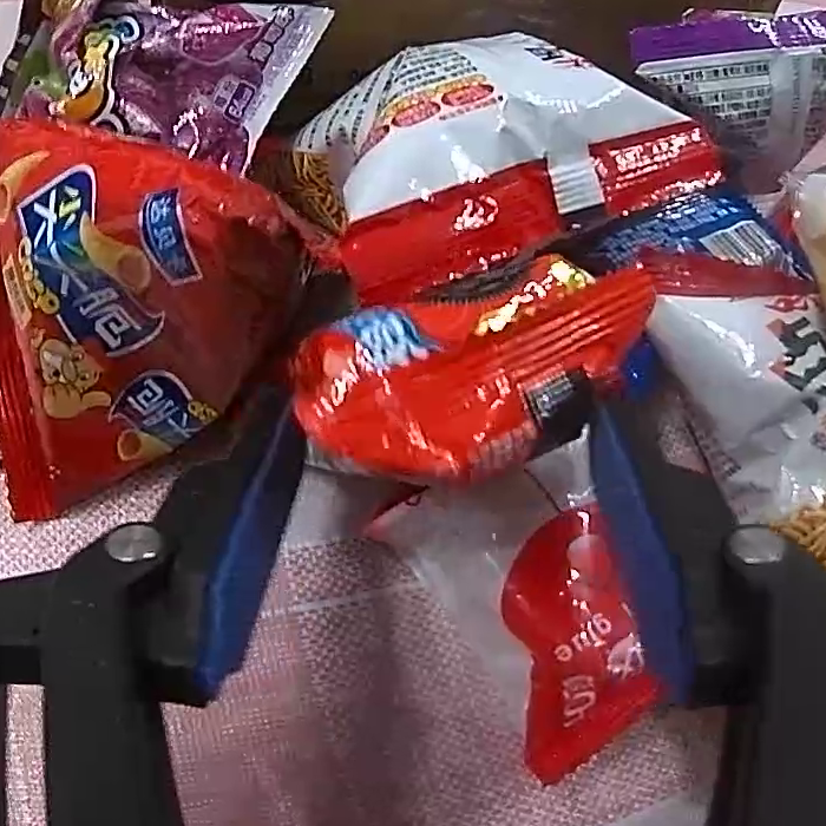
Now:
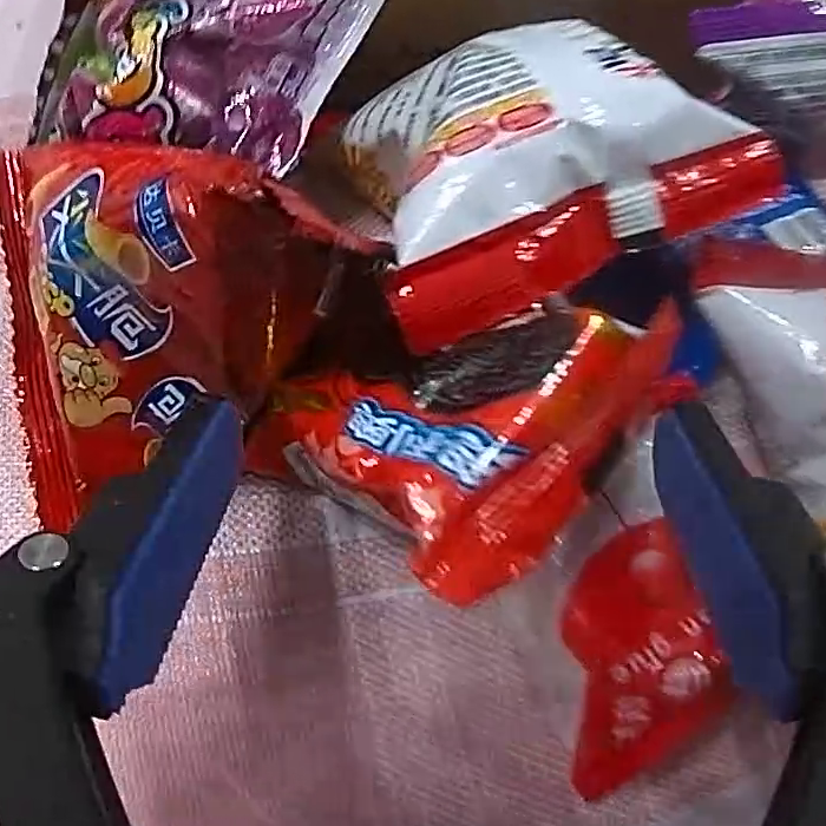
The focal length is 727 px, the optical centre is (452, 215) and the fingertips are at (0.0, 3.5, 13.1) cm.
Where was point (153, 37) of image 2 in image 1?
[106, 55]
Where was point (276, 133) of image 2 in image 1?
[223, 152]
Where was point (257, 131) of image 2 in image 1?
[205, 149]
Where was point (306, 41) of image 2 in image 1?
[253, 62]
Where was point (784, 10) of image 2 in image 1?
[721, 28]
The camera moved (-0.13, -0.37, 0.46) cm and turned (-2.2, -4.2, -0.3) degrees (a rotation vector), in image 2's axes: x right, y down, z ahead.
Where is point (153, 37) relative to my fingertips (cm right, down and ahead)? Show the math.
Match in image 1: (106, 55)
Lens distortion: too large to triangulate
Depth ≈ 18.7 cm
Right of the camera ≈ -8.3 cm
Down from the camera ≈ -5.0 cm
From the fingertips = (right, down, depth) - fingertips = (-8.3, -5.0, 18.7) - (0.0, 3.5, 13.1) = (-8.3, -8.5, 5.6) cm
If I closed now, would that point be between the fingertips? no
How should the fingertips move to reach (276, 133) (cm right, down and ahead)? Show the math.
Match in image 1: (223, 152)
Lens distortion: too large to triangulate
Depth ≈ 18.5 cm
Right of the camera = (x - centre x) * depth / focal length = (276 - 452) * 18.5 / 727 = -4.5 cm
Down from the camera = (y - centre y) * depth / focal length = (133 - 215) * 18.5 / 727 = -2.1 cm
From the fingertips = (right, down, depth) - fingertips = (-4.5, -2.1, 18.5) - (0.0, 3.5, 13.1) = (-4.5, -5.6, 5.4) cm
If I closed now, would that point be between the fingertips? no
